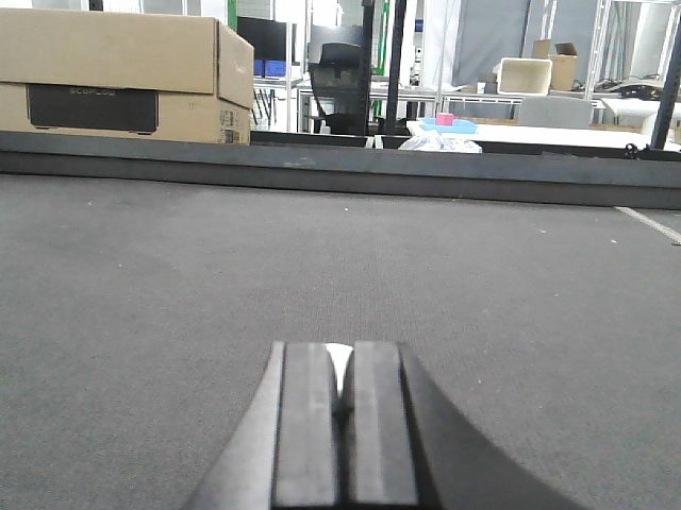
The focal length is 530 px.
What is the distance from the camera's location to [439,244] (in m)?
0.69

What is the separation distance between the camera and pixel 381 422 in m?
0.09

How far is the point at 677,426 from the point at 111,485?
35.5 centimetres

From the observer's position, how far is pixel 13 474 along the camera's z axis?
0.28 metres

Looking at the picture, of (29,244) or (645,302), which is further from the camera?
(29,244)

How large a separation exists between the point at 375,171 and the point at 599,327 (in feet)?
1.71

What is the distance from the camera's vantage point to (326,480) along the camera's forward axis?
0.248 ft

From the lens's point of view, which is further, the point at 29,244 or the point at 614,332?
the point at 29,244

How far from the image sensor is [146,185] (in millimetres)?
923

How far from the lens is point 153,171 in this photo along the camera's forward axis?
0.95 m

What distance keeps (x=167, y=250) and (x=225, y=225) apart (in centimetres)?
11.3

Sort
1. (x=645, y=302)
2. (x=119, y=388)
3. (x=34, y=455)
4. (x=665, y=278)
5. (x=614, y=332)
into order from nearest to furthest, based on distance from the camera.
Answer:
(x=34, y=455) → (x=119, y=388) → (x=614, y=332) → (x=645, y=302) → (x=665, y=278)

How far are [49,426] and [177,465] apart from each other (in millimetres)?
90

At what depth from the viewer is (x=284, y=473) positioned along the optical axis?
0.253 ft

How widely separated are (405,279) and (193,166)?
1.730 feet

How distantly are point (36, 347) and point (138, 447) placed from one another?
0.15 m

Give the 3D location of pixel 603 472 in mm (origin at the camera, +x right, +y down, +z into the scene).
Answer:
(155, 138, 312)

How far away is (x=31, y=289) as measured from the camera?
1.671ft

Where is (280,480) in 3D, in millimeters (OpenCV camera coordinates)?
(-8, 35, 76)

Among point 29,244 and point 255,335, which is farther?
point 29,244

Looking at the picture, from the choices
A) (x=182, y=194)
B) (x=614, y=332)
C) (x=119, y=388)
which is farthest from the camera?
(x=182, y=194)

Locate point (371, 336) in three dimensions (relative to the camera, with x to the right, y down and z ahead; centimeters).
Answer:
(2.8, 8.7, 46.0)

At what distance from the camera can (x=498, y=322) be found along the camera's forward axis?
490 mm
